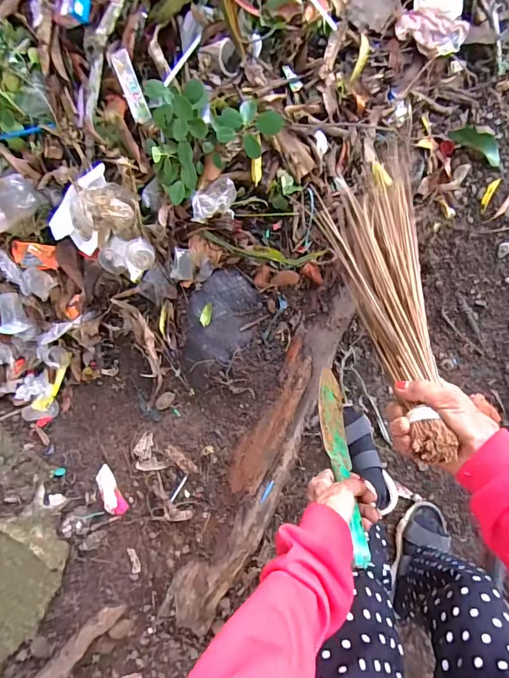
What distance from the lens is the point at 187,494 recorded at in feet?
3.16

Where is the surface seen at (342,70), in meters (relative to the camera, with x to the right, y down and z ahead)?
(0.179, -0.547, 0.869)

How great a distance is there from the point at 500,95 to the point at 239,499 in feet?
3.40

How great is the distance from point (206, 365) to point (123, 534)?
17.65 inches

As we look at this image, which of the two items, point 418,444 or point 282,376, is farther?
point 282,376

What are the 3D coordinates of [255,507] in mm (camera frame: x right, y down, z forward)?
(2, 369, 931)

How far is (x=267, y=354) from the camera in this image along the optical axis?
93.4 cm

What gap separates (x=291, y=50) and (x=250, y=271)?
1.465 ft

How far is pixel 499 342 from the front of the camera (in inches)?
36.12

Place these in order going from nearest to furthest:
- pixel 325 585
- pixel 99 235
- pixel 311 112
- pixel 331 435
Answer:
pixel 325 585 → pixel 331 435 → pixel 311 112 → pixel 99 235

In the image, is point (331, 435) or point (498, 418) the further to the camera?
point (498, 418)

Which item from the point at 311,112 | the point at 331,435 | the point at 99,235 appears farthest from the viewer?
the point at 99,235

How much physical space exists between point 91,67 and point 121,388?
0.72 meters

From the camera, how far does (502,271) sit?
919 millimetres

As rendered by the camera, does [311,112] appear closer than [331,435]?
No

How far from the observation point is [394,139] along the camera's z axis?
2.914 feet

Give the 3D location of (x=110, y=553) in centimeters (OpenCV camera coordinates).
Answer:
(-33.6, 50.1, 99.8)

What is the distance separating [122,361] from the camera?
3.541 feet

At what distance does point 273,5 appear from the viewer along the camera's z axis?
0.83 meters

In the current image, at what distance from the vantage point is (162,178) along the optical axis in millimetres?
892

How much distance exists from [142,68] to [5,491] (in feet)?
3.35

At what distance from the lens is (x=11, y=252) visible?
1.06 metres

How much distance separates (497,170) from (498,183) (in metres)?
0.03
